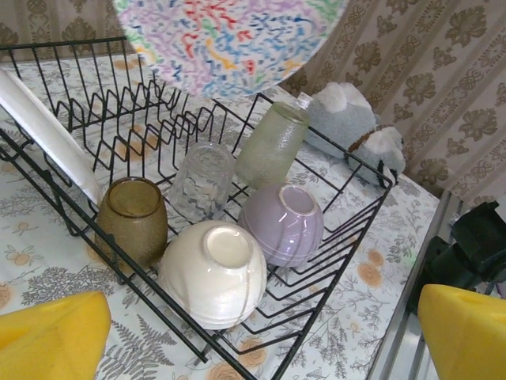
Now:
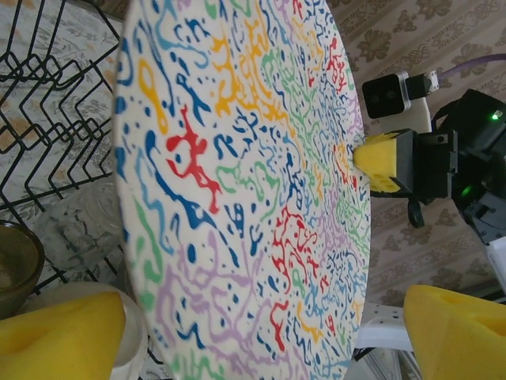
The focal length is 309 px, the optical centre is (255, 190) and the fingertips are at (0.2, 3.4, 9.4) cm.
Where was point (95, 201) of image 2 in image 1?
[193, 160]
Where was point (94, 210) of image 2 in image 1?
[195, 165]
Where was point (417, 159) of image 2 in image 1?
out of view
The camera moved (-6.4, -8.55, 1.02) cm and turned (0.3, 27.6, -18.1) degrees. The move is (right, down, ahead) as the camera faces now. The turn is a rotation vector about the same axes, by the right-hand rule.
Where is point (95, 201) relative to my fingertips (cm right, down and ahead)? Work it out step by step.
Same point in image 1: (193, 160)
Lens distortion: small
Without the rotation = (193, 160) rotated by (-0.3, -27.6, 18.1) degrees = (26, 105)
Parallax in y = 105 − 201 = -96 px
Pixels from centre = 105 − 190 = -85 px
Depth = (focal length × move down − pixels from centre × move ahead) / parallax = (309 × (-8.55) − (-85) × 1.02) / (-96) = (-2641.95 − (-86.7)) / (-96) = -2555.25 / (-96) = 26.6 cm
Right of the camera = (x − centre x) × depth / focal length = (95 − 255) × 26.6 / 309 = -13.8 cm
Down from the camera = (y − centre y) × depth / focal length = (201 − 190) × 26.6 / 309 = 0.9 cm
From the fingertips = (right, down, depth) − fingertips = (-13.8, 0.9, 26.6) − (0.2, 3.4, 9.4) = (-14.0, -2.5, 17.2) cm
Would closing now pinch that exact spot? no
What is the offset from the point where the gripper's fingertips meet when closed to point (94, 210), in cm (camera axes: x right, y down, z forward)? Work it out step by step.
Same point in image 1: (195, 165)
Lens distortion: small
Without the rotation = (195, 165) rotated by (-0.3, -27.6, 18.1) degrees = (27, 112)
Parallax in y = 112 − 210 = -98 px
Pixels from centre = 112 − 190 = -78 px
Depth = (focal length × move down − pixels from centre × move ahead) / parallax = (309 × (-8.55) − (-78) × 1.02) / (-98) = (-2641.95 − (-79.56)) / (-98) = -2562.39 / (-98) = 26.1 cm
Right of the camera = (x − centre x) × depth / focal length = (94 − 255) × 26.1 / 309 = -13.6 cm
Down from the camera = (y − centre y) × depth / focal length = (210 − 190) × 26.1 / 309 = 1.7 cm
From the fingertips = (right, down, depth) − fingertips = (-13.6, 1.7, 26.1) − (0.2, 3.4, 9.4) = (-13.8, -1.7, 16.7) cm
Would closing now pinch that exact spot? no
